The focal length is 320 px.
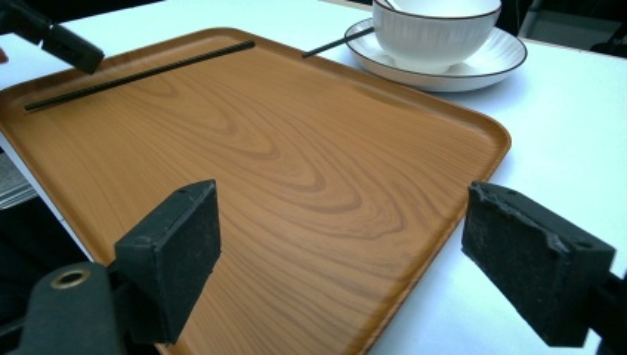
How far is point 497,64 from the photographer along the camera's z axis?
32.4cm

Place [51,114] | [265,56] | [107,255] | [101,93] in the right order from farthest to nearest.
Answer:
[265,56], [101,93], [51,114], [107,255]

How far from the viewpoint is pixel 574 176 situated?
224 mm

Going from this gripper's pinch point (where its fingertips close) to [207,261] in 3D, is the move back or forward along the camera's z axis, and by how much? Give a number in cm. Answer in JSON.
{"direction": "back", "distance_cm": 2.3}

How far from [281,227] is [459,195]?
0.11m

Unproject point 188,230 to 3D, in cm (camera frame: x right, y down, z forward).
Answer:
(-3.0, 1.3, 7.6)

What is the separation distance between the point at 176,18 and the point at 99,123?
0.961 feet

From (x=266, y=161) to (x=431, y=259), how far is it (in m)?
0.13

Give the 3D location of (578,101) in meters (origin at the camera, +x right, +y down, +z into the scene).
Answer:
(0.251, -0.072, 0.301)

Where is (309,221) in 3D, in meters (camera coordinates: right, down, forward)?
(-0.002, 0.026, 0.189)

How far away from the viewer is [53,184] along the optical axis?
0.21 m

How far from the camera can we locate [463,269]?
169 millimetres

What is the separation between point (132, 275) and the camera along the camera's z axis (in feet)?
0.21

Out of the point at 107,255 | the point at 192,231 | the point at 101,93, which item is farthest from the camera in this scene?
the point at 101,93

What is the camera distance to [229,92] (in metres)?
0.30

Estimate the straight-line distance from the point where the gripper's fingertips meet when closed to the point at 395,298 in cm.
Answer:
7.3

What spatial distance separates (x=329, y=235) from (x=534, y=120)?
0.22 metres

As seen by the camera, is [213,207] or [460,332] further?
[460,332]

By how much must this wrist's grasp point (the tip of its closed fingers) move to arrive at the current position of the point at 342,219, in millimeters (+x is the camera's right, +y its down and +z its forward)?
(9, 19, 78)

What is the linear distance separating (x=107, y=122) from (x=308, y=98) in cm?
17.3

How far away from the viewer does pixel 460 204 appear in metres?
0.20

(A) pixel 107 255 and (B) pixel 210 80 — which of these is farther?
(B) pixel 210 80

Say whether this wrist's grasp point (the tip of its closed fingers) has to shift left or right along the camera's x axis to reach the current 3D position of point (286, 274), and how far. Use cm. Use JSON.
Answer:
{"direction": "left", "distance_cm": 2.2}

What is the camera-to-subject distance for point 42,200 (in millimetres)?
210

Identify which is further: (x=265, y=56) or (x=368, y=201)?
(x=265, y=56)

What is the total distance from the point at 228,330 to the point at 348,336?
0.05m

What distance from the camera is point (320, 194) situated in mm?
205
